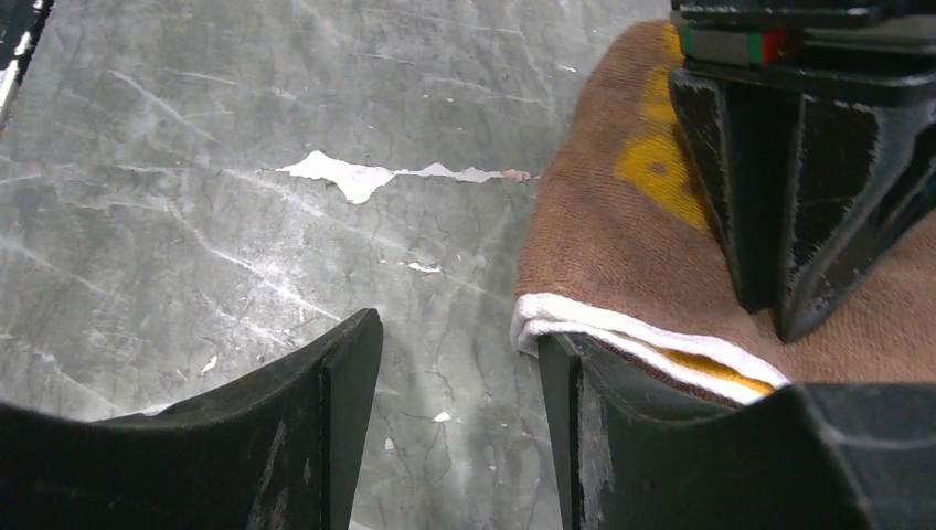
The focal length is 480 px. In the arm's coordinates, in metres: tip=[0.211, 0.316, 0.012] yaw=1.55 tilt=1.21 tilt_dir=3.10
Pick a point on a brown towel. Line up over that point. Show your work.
Brown towel: at (625, 281)
Spot straight below the gripper: (458, 327)
Error right in the image ≈ 0.048 m
Error up in the image ≈ 0.009 m
Image right, in the arm's axes = (cos(yaw), sin(yaw)) = (cos(1.55), sin(1.55)) = (0.021, 1.000)
Image up, in the arm's axes = (-sin(yaw), cos(yaw)) = (-1.000, 0.021)
Move = error right × image right + error up × image up = 0.048 × (0.021, 1.000) + 0.009 × (-1.000, 0.021) = (-0.008, 0.048) m
Target = tip + move = (0.211, 0.316) + (-0.008, 0.048) = (0.203, 0.364) m
Length of the move = √((-0.008)² + 0.048²) = 0.049 m
Lined up before the move (within 0.02 m)? 0.049 ≥ 0.02, so no
